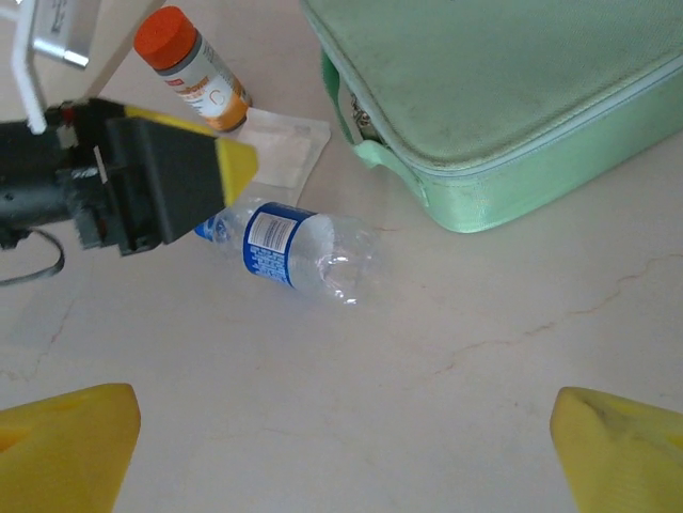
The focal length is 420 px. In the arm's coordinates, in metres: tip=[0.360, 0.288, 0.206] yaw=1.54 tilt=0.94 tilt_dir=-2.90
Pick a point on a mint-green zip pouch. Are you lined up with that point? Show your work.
Mint-green zip pouch: pixel (496, 104)
Where the gripper would land if it went straight down: (448, 431)
Gap right in the image ≈ 0.052 m
Gap up in the image ≈ 0.160 m
Image right, in the arm's axes = (cos(yaw), sin(yaw)) = (cos(1.54), sin(1.54)) = (0.031, 1.000)
Image up, in the arm's axes = (-sin(yaw), cos(yaw)) = (-1.000, 0.031)
Move = gap right * image right + gap up * image up = 0.052 * (0.031, 1.000) + 0.160 * (-1.000, 0.031) = (-0.158, 0.057) m
Goal = tip + move = (0.360, 0.288) + (-0.158, 0.057) = (0.202, 0.345) m
Distance to move = sqrt((-0.158)^2 + 0.057^2) = 0.168 m
Lined up (within 0.02 m)? 0.168 >= 0.02, so no
